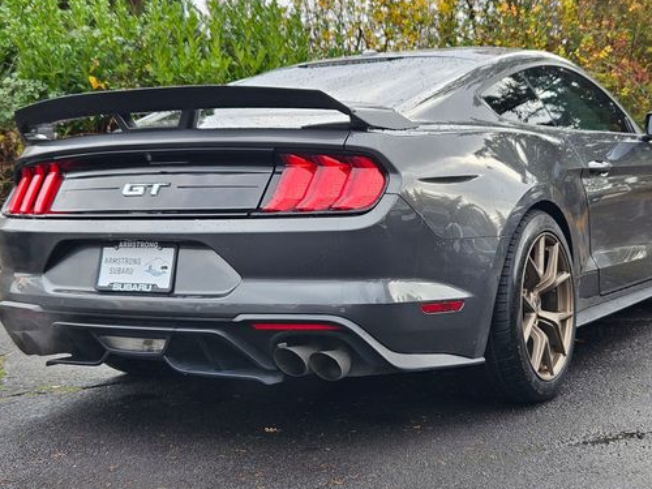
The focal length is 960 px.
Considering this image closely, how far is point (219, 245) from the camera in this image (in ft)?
10.2

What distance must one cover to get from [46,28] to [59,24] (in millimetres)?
200

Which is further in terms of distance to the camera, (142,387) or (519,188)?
(142,387)

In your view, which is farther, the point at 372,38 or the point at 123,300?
the point at 372,38

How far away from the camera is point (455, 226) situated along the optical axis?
127 inches

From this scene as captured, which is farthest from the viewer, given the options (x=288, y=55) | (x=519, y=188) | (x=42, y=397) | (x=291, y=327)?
(x=288, y=55)

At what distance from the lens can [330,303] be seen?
118 inches

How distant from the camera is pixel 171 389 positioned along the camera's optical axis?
4.22m

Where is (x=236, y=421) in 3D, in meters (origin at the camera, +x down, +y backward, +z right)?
(0.68, -3.69, -0.34)

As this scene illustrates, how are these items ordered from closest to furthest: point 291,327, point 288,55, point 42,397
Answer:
point 291,327
point 42,397
point 288,55

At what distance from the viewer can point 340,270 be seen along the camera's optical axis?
3.03 m

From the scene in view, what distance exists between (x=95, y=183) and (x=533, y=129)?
5.89ft

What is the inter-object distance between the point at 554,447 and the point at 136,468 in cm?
140

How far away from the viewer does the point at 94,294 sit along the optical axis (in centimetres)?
333

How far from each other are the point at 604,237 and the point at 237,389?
179 centimetres

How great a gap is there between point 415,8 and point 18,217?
7.86m

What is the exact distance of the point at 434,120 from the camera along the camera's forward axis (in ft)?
11.3

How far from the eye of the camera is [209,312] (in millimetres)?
3096

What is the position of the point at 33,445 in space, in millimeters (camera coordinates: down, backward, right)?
(728, -3526, -1060)

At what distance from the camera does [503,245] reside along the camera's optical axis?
3.43 meters

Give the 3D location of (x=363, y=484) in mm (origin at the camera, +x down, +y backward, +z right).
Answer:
(740, -2964, 115)

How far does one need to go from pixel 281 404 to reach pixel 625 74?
915cm
